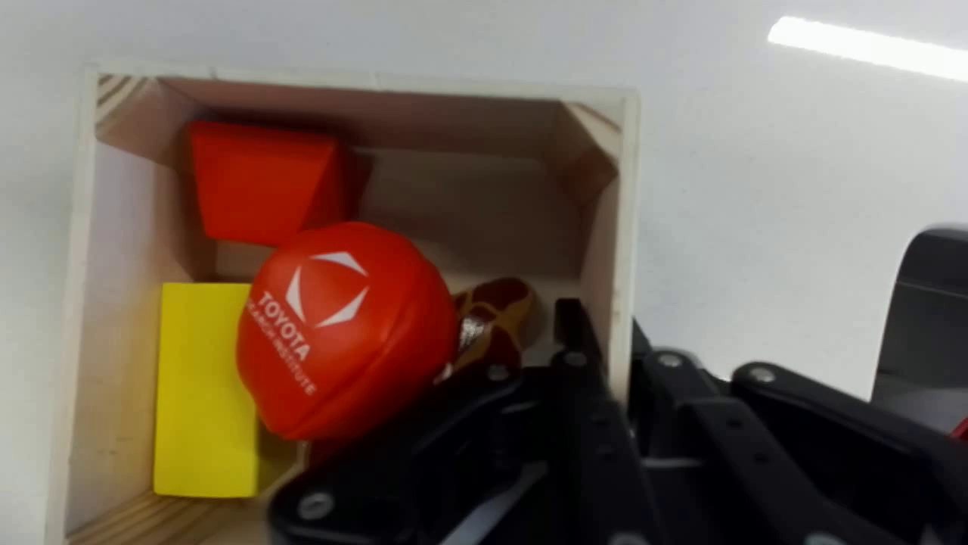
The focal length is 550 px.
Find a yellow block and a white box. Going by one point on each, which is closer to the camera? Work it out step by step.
Yellow block: at (223, 459), depth ≈ 16.0 cm
White box: at (502, 182), depth ≈ 18.1 cm
Compare the depths: 16.0 < 18.1
Closer: yellow block
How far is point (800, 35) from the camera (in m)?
0.184
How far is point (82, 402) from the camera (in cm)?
14.0
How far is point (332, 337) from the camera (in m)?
0.135
